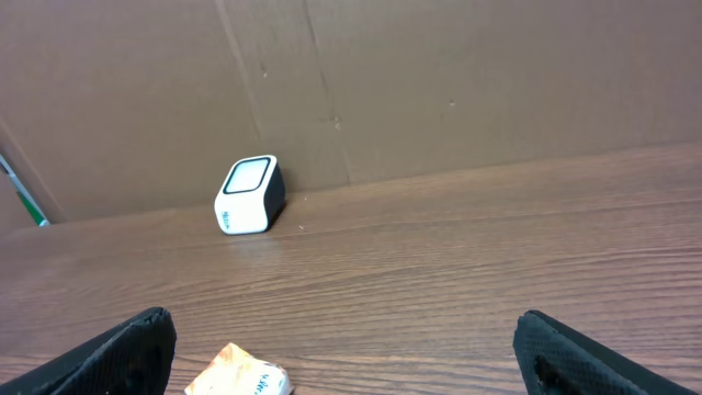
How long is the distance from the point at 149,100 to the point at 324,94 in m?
0.349

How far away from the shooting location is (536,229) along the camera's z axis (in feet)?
1.360

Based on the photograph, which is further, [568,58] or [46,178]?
[46,178]

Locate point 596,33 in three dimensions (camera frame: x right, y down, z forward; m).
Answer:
(0.344, -0.225, 0.487)

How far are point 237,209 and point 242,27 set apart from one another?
29.6cm

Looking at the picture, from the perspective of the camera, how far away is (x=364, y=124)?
61.5 centimetres

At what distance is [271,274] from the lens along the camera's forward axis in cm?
45.8

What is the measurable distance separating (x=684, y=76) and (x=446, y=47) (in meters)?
0.327

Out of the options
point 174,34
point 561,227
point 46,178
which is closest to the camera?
point 561,227

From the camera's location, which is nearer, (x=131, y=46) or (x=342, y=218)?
(x=342, y=218)

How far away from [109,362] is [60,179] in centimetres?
98.4

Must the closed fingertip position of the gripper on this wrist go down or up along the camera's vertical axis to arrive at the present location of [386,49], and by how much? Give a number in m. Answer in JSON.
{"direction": "up", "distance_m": 0.262}

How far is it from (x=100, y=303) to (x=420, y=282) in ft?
1.439

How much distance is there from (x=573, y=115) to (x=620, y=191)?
6.04 inches

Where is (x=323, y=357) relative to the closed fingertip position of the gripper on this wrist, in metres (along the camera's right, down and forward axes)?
(-0.022, 0.111, 0.226)

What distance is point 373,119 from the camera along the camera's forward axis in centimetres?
60.7

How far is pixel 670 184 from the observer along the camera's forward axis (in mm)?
432

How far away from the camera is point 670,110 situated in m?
0.513

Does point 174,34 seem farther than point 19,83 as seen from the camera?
No

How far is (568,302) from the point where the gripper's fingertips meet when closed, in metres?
0.297

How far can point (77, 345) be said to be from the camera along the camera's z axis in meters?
0.417

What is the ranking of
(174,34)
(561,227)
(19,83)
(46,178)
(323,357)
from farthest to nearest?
(46,178) > (19,83) > (174,34) > (561,227) > (323,357)

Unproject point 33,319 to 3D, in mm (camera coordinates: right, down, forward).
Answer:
(-437, 172, 490)

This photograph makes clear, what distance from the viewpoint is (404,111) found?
0.591m

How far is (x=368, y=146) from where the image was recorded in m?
0.633

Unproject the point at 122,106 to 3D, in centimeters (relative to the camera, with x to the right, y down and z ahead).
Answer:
(-44.7, -17.7, 69.9)

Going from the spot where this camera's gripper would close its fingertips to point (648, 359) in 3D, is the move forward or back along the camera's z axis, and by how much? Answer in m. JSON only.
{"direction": "forward", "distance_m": 0.156}
